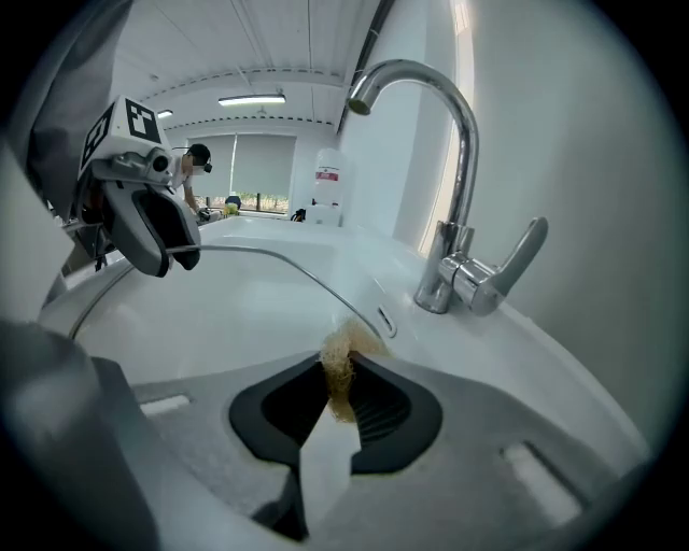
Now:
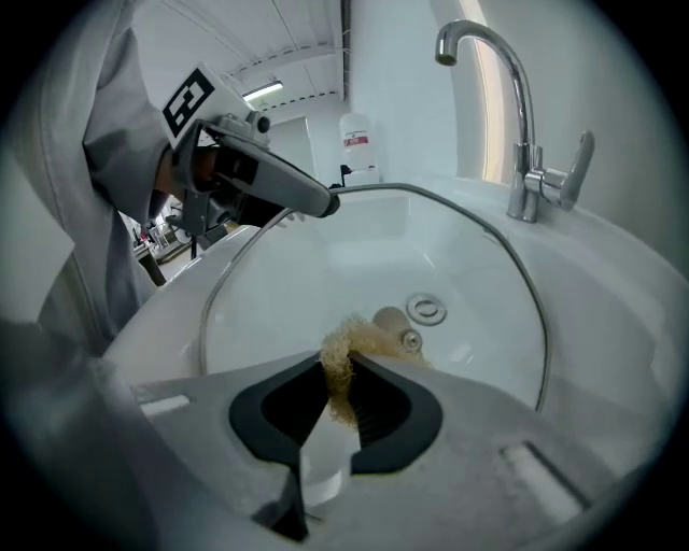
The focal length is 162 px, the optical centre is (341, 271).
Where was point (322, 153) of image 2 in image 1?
[297, 178]
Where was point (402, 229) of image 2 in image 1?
[326, 279]
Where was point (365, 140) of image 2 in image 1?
[335, 177]
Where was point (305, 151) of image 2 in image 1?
[285, 170]
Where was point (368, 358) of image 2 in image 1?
on the gripper
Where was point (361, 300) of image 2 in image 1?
[246, 353]
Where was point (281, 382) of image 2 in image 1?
on the gripper
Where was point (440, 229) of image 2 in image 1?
[353, 293]
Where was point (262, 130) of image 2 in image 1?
[158, 169]
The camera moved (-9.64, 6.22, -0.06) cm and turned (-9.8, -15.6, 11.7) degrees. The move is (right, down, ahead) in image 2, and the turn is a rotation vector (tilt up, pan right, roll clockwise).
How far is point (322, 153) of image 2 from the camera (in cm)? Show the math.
In image 1: (297, 178)
Lens distortion: too large to triangulate
Depth by eye ≈ 344.8 cm
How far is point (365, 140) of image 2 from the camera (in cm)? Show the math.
In image 1: (335, 177)
Lens distortion: too large to triangulate
Depth by eye ≈ 107.9 cm
